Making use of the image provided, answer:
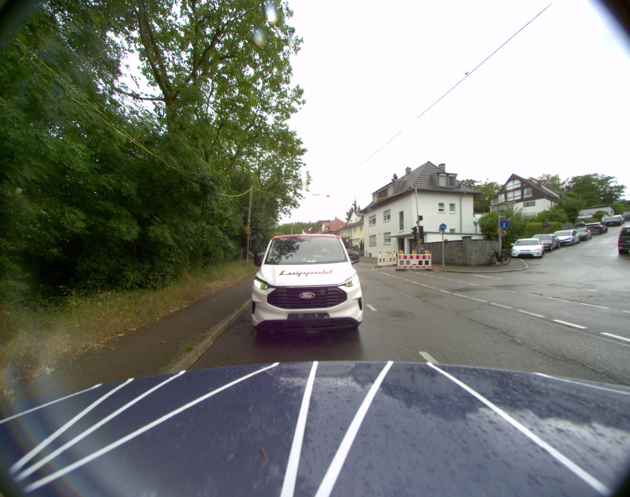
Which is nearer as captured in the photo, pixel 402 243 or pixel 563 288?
pixel 563 288

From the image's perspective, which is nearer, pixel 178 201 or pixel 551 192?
pixel 178 201

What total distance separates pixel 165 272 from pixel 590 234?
43752 mm

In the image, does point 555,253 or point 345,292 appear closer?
point 345,292

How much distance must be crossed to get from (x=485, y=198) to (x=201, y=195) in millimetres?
83880

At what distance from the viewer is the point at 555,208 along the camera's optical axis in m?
35.9

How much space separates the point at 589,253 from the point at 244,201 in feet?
90.7

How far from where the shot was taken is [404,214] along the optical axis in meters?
25.3

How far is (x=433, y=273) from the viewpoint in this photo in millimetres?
13404

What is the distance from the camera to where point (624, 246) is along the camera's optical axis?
15691mm

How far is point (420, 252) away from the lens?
16703 mm

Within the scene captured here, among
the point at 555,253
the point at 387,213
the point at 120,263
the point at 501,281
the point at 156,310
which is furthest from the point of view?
the point at 387,213

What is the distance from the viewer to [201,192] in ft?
19.2

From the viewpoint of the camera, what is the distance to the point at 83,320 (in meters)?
3.61

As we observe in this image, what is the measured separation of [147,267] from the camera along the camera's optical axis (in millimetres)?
6823

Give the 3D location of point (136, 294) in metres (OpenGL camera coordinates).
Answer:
(-5.39, -1.33, -6.65)

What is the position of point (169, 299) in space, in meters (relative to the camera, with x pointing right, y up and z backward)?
(-3.83, -1.26, -5.79)

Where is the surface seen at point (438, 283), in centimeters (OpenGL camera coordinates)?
(550, -145, -994)

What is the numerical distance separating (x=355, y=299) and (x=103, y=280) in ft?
20.6

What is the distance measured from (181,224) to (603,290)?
13.8 m

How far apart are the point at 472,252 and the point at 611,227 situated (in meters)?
50.5

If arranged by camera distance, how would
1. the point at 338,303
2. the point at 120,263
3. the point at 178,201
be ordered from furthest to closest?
the point at 120,263 > the point at 178,201 > the point at 338,303

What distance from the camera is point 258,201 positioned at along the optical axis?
17.0 m
